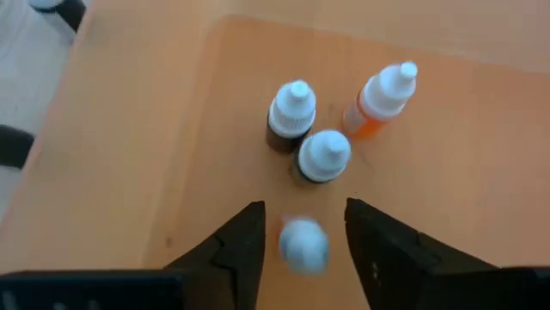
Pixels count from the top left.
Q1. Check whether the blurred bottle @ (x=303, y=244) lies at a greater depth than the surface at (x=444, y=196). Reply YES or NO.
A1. NO

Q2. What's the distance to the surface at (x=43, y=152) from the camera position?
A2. Roughly 5.1 inches.

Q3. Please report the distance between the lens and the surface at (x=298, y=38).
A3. 6.0 inches from the camera.

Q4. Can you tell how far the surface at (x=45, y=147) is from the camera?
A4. 5.2 inches or so.

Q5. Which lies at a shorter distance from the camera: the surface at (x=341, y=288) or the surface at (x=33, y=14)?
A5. The surface at (x=341, y=288), it seems.

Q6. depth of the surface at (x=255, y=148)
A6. I'd estimate 5.4 inches.

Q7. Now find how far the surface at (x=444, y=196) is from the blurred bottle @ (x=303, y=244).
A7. About 3.4 inches, straight-line.

